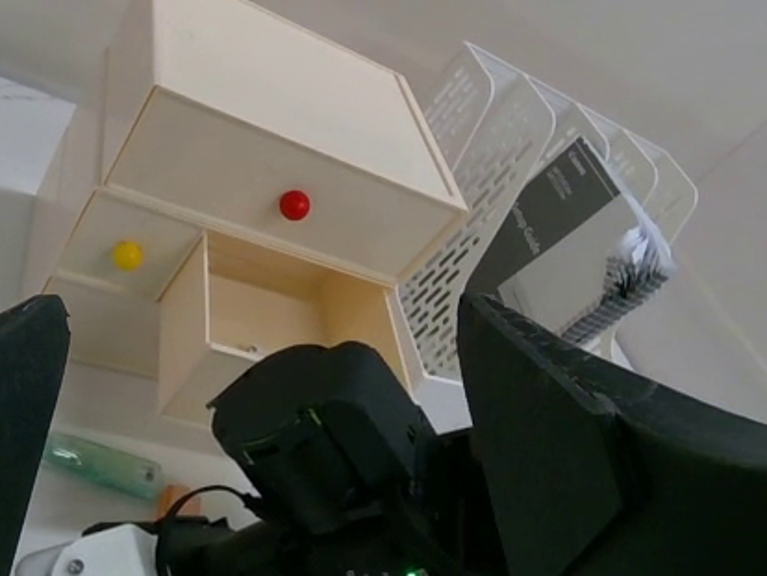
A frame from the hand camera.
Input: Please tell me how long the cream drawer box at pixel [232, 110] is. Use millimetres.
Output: Roughly 256mm.
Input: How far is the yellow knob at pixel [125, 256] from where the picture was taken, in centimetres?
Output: It's roughly 46cm from the lens.
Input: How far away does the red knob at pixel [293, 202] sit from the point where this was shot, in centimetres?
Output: Estimated at 45cm.
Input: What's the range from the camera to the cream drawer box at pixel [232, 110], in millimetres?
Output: 408mm.
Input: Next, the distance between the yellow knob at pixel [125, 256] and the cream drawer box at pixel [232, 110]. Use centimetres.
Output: Looks like 12cm.
